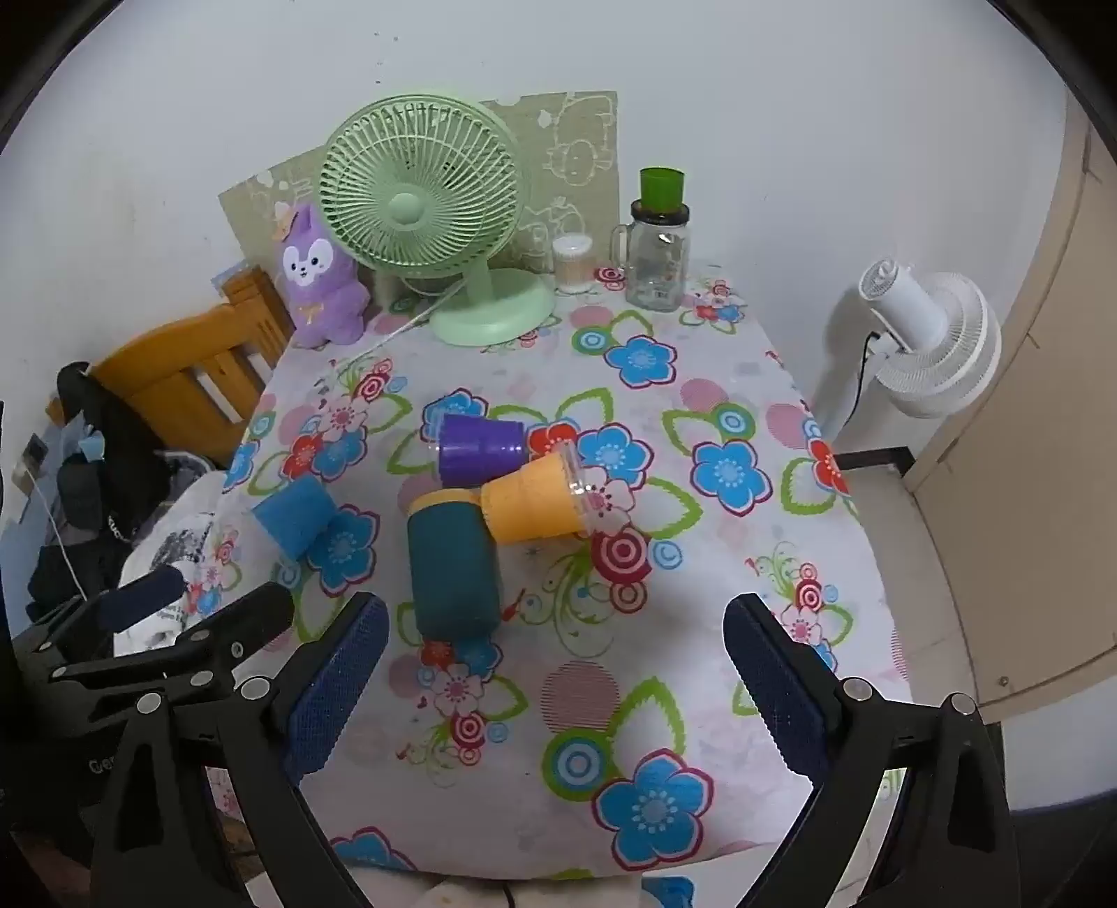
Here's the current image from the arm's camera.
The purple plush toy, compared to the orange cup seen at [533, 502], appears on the left side in the image.
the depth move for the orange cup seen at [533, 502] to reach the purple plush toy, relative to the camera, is farther
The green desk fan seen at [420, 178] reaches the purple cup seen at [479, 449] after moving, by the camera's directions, 5.7 cm right, 24.3 cm down and 5.4 cm forward.
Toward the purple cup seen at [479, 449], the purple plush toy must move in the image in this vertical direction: down.
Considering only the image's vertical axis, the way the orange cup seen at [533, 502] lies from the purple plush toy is down.
